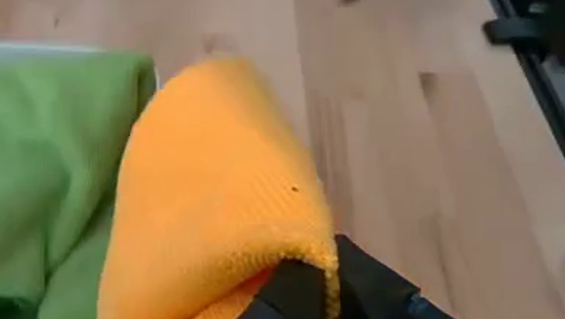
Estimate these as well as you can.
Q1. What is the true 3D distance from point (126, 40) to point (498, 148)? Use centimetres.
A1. Somewhere around 30.6 centimetres.

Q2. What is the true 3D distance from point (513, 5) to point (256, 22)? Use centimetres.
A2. Somewhere around 25.3 centimetres.

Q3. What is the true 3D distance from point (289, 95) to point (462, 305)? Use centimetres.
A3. Somewhere around 19.2 centimetres.

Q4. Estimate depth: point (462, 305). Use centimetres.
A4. I'd say 27.8 centimetres.

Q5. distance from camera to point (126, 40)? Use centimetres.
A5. Roughly 39.3 centimetres.

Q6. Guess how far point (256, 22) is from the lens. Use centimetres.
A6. Its depth is about 42.0 centimetres.

